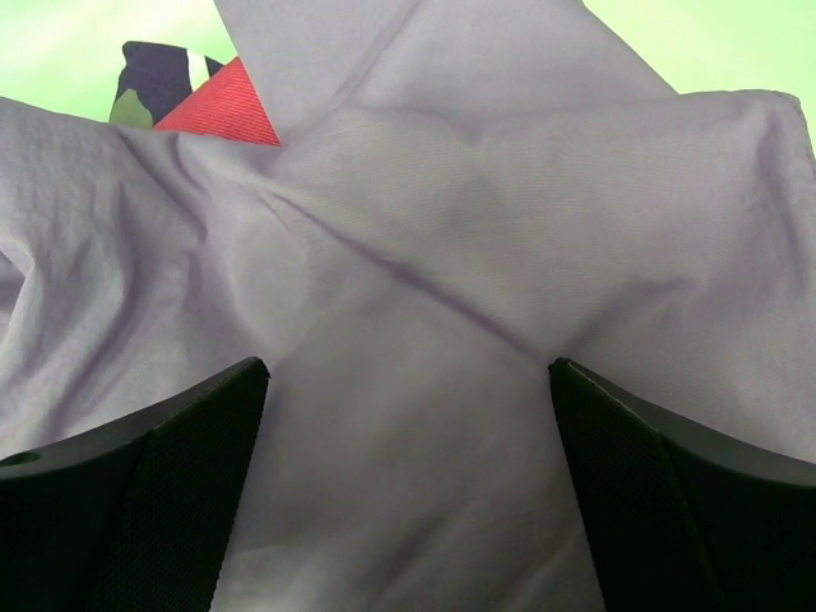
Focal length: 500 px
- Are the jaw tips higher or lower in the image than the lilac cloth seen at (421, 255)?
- lower
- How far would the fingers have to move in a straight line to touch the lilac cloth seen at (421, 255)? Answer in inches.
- about 1.4 inches
